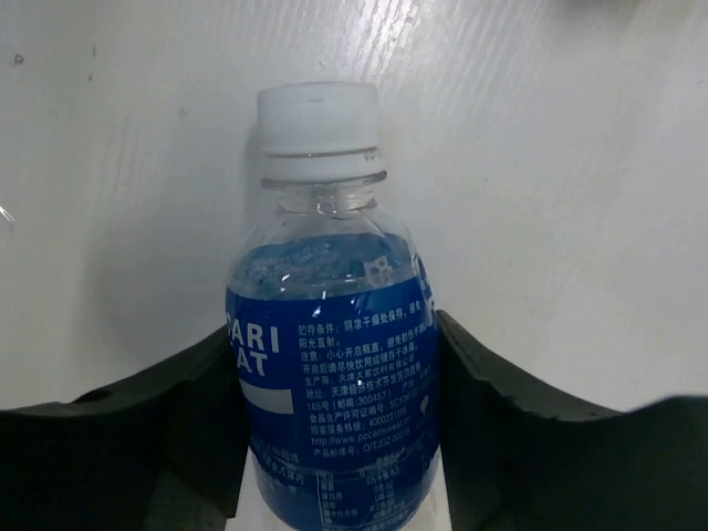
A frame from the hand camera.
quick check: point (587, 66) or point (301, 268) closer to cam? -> Point (301, 268)
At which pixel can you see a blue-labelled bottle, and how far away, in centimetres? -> (332, 376), 9.4 cm
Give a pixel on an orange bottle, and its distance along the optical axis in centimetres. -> Can't see any orange bottle
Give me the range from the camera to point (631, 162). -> ~15.5 cm
